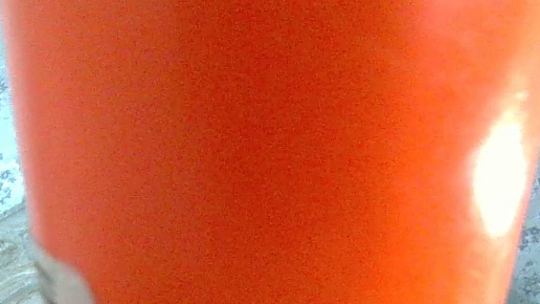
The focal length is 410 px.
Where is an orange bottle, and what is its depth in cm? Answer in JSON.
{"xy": [280, 133], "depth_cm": 4.1}
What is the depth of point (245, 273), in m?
0.044
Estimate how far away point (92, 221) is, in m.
0.045
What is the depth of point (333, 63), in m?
0.040
